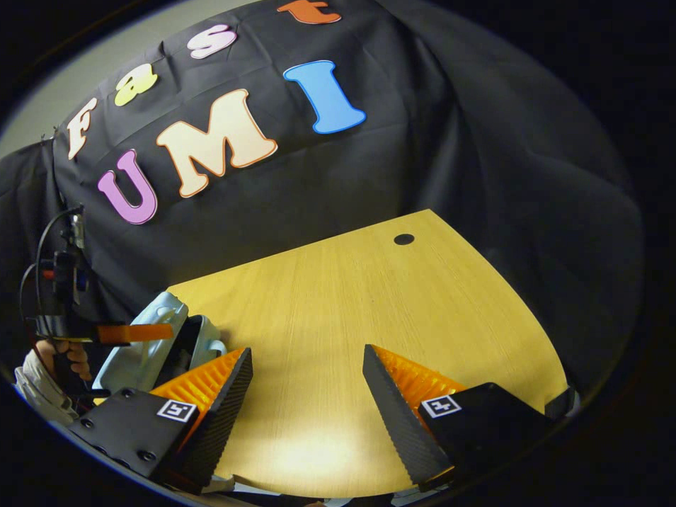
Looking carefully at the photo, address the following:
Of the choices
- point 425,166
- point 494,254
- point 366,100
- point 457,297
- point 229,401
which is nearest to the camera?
point 229,401

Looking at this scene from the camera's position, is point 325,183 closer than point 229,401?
No

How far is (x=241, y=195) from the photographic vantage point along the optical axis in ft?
2.16

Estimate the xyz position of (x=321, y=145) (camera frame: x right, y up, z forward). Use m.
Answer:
(-0.038, 0.364, 0.603)

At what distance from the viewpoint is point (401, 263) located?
0.52m

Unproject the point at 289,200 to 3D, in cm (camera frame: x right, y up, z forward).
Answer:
(-14.8, 19.3, 68.4)

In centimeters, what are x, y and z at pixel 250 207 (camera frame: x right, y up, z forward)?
(-28.1, 17.2, 68.3)

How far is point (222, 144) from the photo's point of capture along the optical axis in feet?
1.85

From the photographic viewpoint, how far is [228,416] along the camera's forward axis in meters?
0.07

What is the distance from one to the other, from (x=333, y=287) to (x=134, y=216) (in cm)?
82.8

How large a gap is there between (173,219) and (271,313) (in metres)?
0.56

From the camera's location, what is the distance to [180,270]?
77.2 centimetres

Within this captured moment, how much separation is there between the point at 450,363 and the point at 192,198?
0.85 meters

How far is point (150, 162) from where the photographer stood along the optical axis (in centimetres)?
52.9

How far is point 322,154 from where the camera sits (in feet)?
2.03

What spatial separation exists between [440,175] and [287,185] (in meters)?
0.51

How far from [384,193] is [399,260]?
285 millimetres

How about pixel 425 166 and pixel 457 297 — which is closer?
pixel 457 297

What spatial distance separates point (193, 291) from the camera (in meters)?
0.71

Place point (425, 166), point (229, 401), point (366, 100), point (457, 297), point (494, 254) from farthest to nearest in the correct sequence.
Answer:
1. point (494, 254)
2. point (425, 166)
3. point (366, 100)
4. point (457, 297)
5. point (229, 401)

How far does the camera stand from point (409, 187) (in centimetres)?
69.0

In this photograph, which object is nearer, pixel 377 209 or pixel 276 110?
pixel 276 110

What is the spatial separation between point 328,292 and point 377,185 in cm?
41.5
